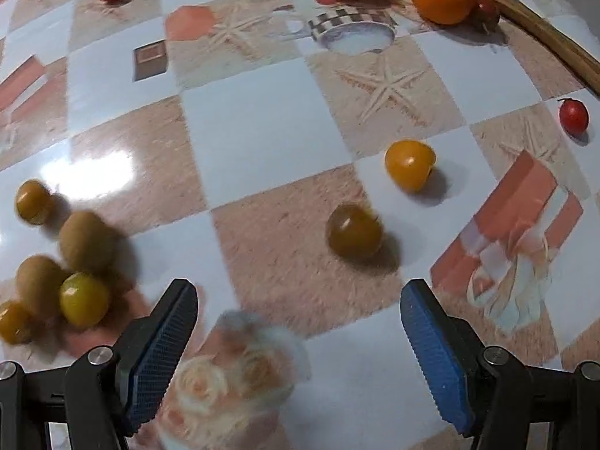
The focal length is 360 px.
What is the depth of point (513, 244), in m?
0.145
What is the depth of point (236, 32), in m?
0.181
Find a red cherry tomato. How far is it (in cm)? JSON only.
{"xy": [573, 115], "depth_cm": 15.6}
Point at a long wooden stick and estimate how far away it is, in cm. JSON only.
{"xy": [525, 10], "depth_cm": 18.4}
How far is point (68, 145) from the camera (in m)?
0.157
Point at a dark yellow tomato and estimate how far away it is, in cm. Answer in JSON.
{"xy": [353, 232], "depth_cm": 12.8}
